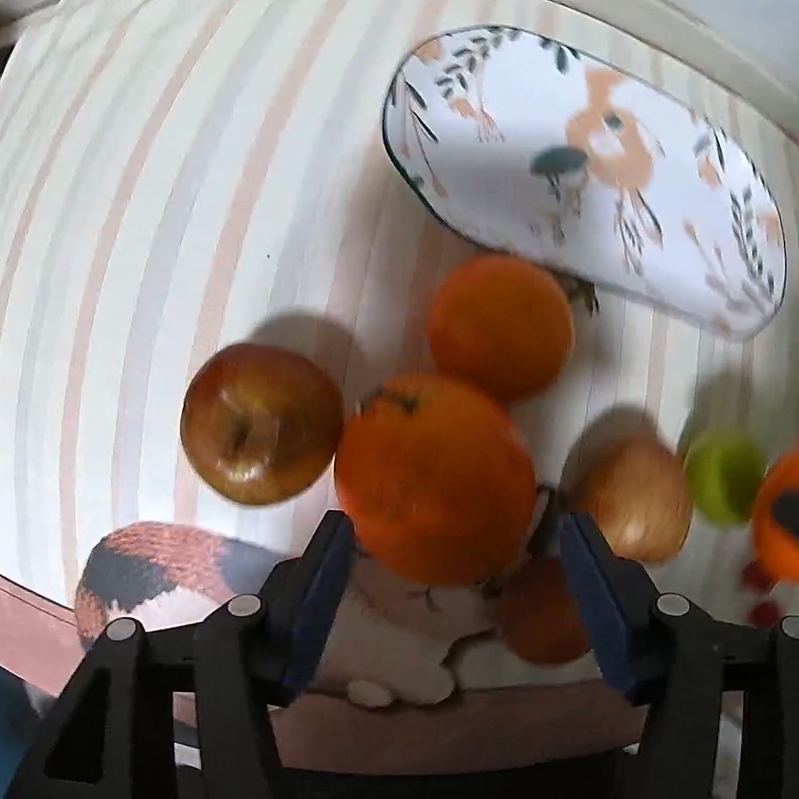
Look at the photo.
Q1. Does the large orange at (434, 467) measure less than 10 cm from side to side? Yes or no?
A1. yes

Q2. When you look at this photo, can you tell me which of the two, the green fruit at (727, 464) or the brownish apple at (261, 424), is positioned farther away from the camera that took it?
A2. the green fruit

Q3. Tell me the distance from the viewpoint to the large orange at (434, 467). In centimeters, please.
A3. 13.7 cm

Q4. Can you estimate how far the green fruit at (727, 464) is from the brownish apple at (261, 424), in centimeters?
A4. 22.2 cm

